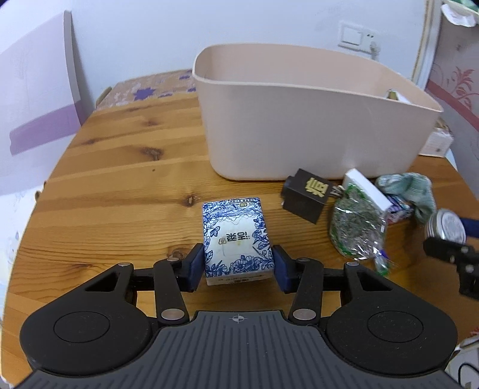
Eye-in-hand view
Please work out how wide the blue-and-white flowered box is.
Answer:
about 1.7 inches
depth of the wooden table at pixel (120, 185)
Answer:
about 9.7 inches
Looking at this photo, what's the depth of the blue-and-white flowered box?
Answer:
about 5.7 inches
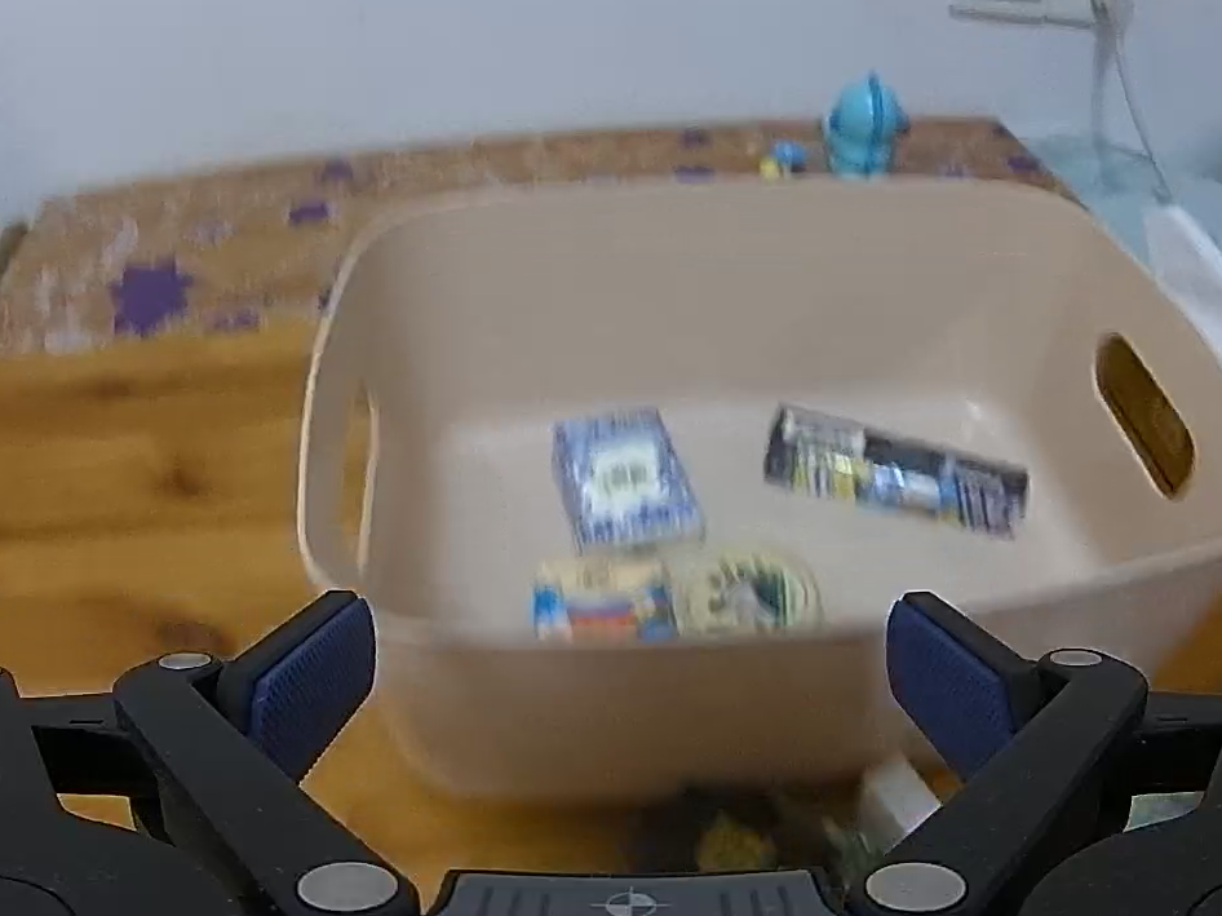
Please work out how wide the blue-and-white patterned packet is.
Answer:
about 2.0 inches
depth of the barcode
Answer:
about 15.0 inches
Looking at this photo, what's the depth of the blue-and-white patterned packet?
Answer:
about 14.8 inches
